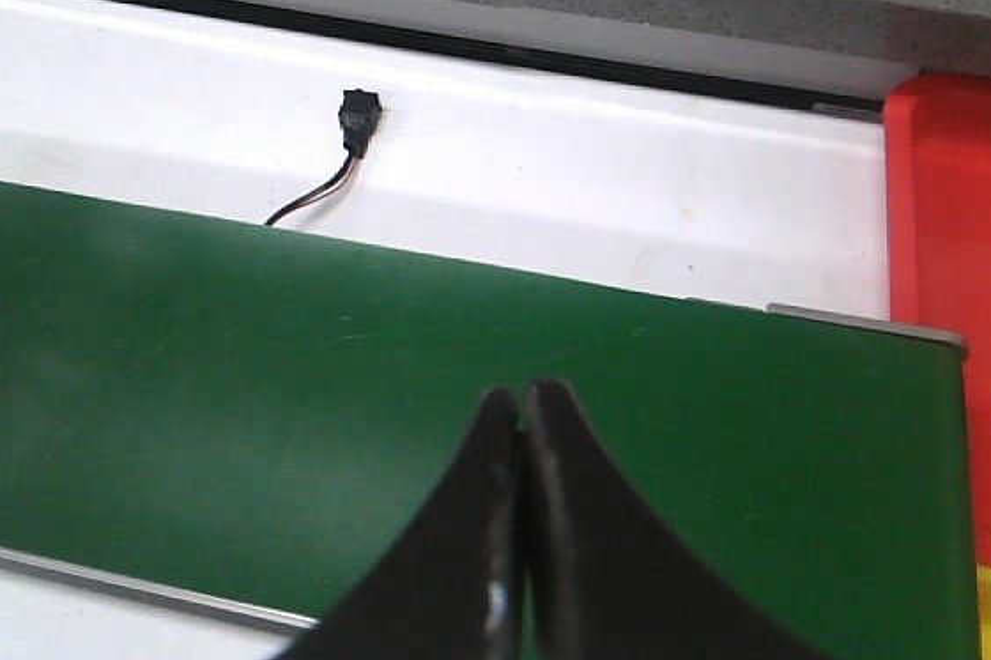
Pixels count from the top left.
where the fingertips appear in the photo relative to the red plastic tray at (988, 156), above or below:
below
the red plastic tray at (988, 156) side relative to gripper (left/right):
right
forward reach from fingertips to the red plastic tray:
36.5 centimeters
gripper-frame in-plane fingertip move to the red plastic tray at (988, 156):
25.2 centimeters right; 6.7 centimeters down
